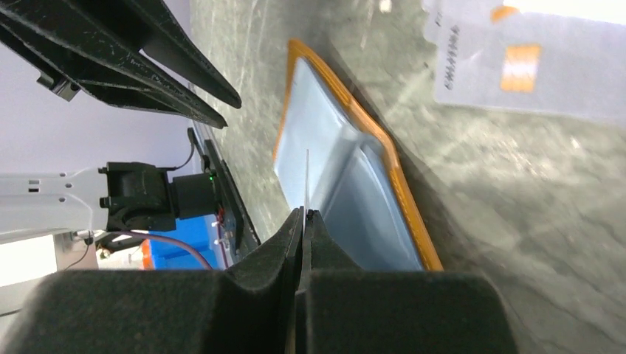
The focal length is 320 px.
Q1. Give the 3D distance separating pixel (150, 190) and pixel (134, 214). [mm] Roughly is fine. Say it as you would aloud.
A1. Thirty-four millimetres.

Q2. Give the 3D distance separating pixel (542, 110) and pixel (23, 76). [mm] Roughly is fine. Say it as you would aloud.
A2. Seven hundred thirteen millimetres.

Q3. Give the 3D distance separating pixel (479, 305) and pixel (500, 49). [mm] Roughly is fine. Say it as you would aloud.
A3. Seventy-nine millimetres.

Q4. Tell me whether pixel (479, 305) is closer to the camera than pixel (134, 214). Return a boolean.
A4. True

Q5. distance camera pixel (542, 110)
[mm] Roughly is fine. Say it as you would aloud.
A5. Seventy-nine millimetres.

